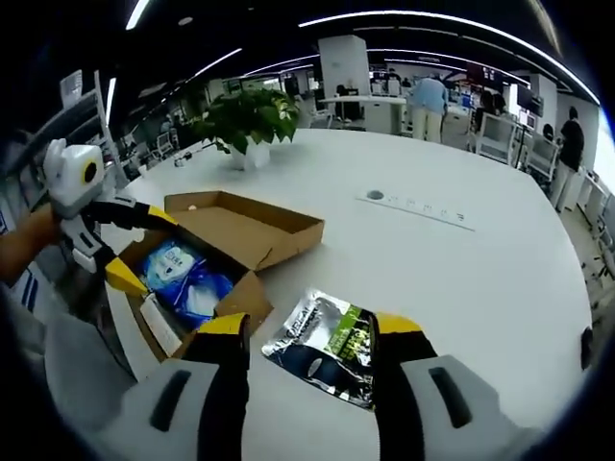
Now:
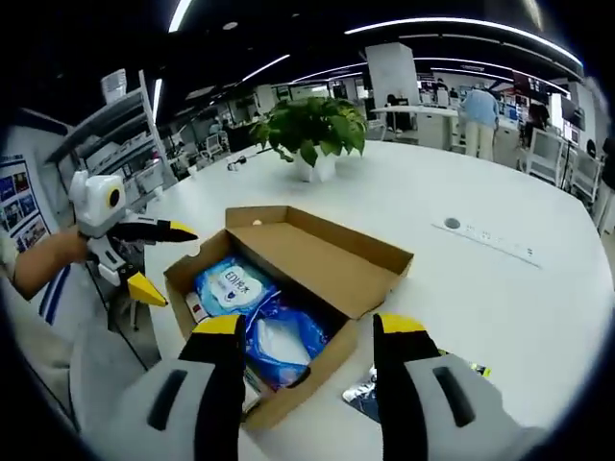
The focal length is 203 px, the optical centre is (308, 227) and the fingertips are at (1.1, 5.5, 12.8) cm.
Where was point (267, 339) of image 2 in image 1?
[195, 300]
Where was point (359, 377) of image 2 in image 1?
[275, 332]
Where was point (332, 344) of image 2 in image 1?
[234, 290]
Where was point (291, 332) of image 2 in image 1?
[212, 292]
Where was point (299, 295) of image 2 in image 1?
[218, 260]
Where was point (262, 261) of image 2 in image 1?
[194, 238]
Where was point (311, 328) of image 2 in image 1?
[228, 287]
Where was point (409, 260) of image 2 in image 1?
[316, 225]
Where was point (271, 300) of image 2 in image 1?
[198, 268]
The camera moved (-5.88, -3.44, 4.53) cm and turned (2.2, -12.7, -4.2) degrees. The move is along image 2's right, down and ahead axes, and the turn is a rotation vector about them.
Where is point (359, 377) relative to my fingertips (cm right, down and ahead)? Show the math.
In image 1: (275, 332)
Lens distortion: too large to triangulate
Depth ≈ 18.9 cm
Right of the camera ≈ 6.2 cm
Down from the camera ≈ 18.2 cm
From the fingertips = (right, down, depth) − fingertips = (6.2, 18.2, 18.9) − (1.1, 5.5, 12.8) = (5.1, 12.7, 6.1) cm
If I closed now, would that point be between the fingertips? no
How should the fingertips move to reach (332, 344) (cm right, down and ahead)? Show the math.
In image 1: (234, 290)
Lens distortion: too large to triangulate
Depth ≈ 15.7 cm
Right of the camera ≈ 2.2 cm
Down from the camera ≈ 10.3 cm
From the fingertips = (right, down, depth) − fingertips = (2.2, 10.3, 15.7) − (1.1, 5.5, 12.8) = (1.1, 4.8, 2.9) cm
If I closed now, would that point be between the fingertips? no
